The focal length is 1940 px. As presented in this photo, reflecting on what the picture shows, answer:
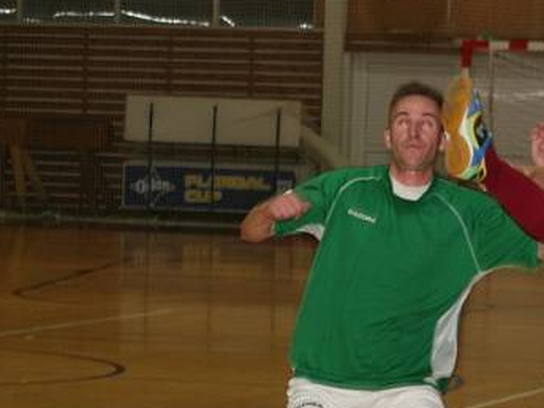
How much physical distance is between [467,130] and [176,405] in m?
5.81

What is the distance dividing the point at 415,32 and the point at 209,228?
4.08 m

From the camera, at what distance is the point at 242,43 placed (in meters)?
28.9

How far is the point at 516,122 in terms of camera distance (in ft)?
85.0

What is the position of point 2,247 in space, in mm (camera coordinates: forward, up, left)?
(23162, -520, 3196)

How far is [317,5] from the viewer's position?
93.8 feet

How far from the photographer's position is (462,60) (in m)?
25.3

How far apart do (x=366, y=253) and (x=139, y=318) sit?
33.3 feet

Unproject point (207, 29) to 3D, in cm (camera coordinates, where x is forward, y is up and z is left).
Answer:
(2905, 260, 95)

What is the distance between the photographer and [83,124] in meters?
28.6

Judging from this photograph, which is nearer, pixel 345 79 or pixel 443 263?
pixel 443 263

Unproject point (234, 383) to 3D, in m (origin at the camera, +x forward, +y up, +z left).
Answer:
(11.79, -1.09, 0.23)

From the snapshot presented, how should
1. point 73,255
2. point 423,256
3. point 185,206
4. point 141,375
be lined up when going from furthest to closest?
point 185,206 > point 73,255 > point 141,375 > point 423,256

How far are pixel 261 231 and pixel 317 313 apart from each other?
1.03 ft

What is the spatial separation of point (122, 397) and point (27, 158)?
18146 millimetres

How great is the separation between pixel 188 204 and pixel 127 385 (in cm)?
1660

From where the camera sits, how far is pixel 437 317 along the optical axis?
17.8ft

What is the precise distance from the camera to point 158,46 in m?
29.2

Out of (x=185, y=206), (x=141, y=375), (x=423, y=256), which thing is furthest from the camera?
(x=185, y=206)

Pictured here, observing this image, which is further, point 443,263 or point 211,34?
point 211,34

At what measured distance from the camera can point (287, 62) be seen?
28.7 m

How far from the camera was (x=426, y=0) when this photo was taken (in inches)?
1094

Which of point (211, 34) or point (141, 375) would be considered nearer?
point (141, 375)
